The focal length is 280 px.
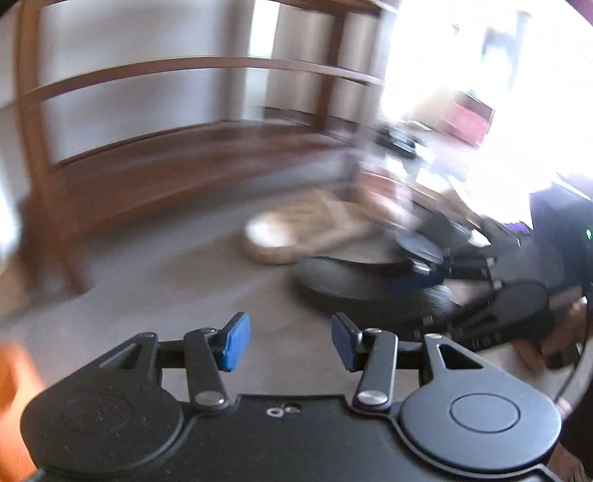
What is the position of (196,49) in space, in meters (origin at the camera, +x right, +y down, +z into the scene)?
(-0.257, -0.527, 0.538)

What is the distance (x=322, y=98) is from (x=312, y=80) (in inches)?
3.05

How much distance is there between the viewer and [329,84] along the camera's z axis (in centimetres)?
63.7

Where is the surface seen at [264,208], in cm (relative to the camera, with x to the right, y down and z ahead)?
(-6.8, -9.4, 58.7)

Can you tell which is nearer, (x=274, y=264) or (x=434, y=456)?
(x=434, y=456)

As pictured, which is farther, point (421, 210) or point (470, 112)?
point (470, 112)

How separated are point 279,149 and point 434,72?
181.0 cm

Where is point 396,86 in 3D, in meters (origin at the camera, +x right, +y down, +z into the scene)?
(0.538, -0.884, 1.208)

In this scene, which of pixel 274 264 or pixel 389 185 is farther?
pixel 389 185

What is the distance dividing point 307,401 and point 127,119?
29.39 inches

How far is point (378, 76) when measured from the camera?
21.40 inches

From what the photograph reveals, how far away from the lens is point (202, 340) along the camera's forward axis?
0.092m

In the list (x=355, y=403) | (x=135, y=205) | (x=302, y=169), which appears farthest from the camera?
(x=302, y=169)

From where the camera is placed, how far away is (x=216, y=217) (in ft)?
1.772

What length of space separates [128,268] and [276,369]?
11.43 inches

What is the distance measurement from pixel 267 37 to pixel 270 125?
292mm

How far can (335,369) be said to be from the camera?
328 millimetres

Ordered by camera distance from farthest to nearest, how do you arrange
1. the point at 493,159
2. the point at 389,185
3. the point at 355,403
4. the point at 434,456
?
the point at 493,159, the point at 389,185, the point at 355,403, the point at 434,456

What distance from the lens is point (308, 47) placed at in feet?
2.070

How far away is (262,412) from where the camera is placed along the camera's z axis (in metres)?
0.059

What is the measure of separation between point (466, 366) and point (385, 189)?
22.34 inches

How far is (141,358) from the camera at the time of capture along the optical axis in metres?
0.075

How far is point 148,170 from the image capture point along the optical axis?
458mm
